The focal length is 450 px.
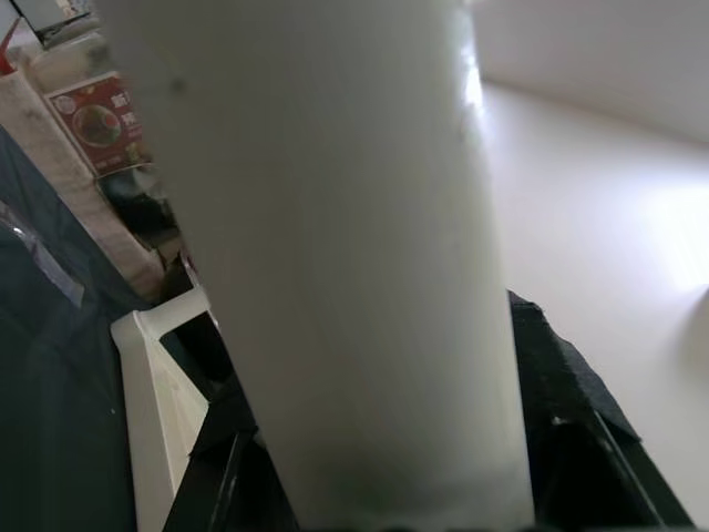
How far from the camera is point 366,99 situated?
0.05 m

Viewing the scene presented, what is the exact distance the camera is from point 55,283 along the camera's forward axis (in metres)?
0.49

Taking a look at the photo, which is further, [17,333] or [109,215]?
[109,215]

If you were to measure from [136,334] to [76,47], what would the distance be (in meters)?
0.72

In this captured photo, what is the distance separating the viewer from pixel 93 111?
3.146 feet

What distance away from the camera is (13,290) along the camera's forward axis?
403mm

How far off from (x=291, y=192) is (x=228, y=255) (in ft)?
0.04

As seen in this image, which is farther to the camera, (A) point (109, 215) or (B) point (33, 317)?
(A) point (109, 215)

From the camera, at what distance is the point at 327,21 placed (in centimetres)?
4.4

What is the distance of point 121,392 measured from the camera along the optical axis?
1.761ft

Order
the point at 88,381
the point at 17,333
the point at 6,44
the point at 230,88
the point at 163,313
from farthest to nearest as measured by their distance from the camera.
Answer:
the point at 6,44, the point at 163,313, the point at 88,381, the point at 17,333, the point at 230,88

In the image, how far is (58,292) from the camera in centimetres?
48.9

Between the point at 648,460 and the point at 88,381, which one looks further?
the point at 88,381

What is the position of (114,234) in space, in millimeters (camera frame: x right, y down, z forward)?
(-581, -86, 1058)

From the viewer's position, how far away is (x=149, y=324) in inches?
24.83

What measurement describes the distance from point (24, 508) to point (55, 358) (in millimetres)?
163

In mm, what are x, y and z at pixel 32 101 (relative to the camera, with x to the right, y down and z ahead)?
(-641, -332, 873)

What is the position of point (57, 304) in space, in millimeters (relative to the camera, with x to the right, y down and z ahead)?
(-320, 35, 473)

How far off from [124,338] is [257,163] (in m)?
0.64

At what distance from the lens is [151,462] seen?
0.47m

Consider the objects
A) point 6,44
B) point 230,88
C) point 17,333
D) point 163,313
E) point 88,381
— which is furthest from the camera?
point 6,44

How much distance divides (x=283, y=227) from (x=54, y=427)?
1.351ft
